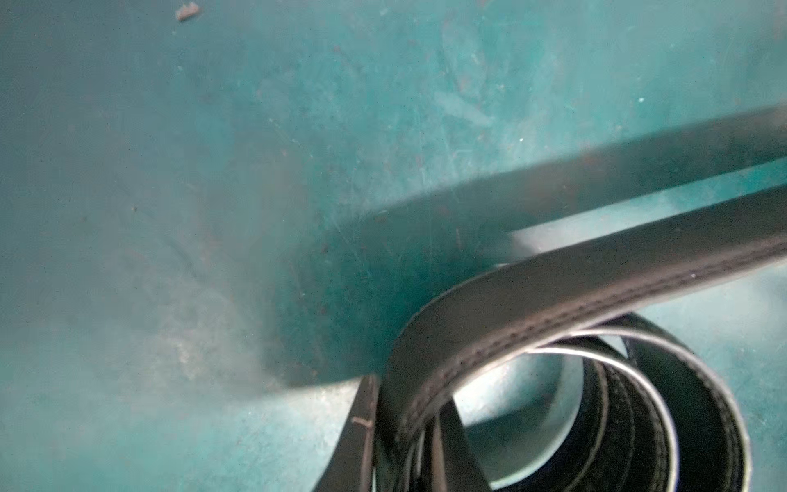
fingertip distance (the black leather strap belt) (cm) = 9.6
